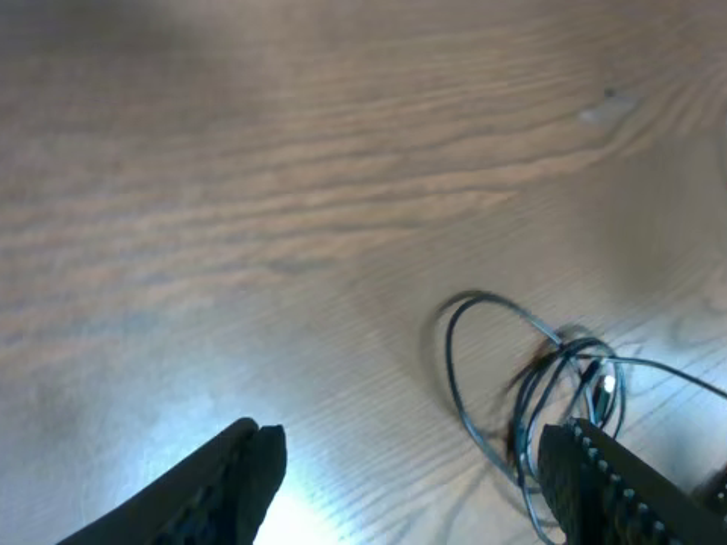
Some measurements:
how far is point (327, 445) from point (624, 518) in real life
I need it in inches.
Around 9.9 inches.

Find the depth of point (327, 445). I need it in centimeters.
Around 30.3 centimeters.

